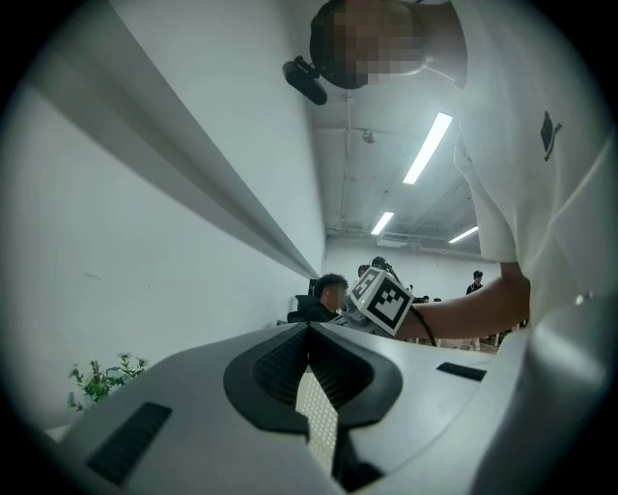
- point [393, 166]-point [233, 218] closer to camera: point [233, 218]
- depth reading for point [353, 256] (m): 4.78
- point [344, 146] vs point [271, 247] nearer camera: point [271, 247]
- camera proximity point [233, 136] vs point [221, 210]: point [233, 136]
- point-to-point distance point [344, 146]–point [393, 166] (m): 0.97
